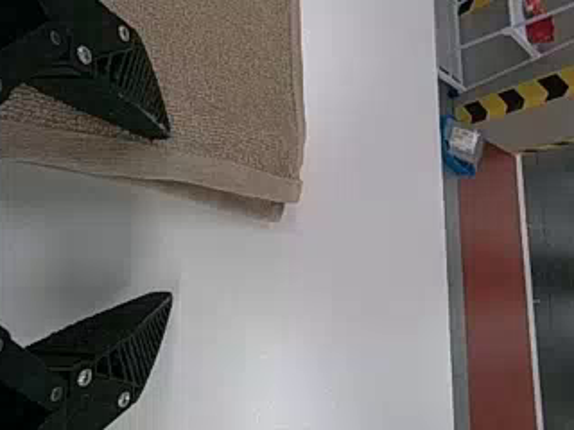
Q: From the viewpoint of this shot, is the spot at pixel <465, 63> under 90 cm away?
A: No.
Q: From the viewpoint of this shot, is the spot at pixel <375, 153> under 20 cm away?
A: No.
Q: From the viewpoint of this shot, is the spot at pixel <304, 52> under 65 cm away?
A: Yes.
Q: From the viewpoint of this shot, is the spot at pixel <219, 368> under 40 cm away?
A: Yes.
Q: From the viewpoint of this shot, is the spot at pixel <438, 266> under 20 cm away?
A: No.
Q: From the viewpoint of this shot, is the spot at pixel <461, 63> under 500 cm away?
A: Yes.
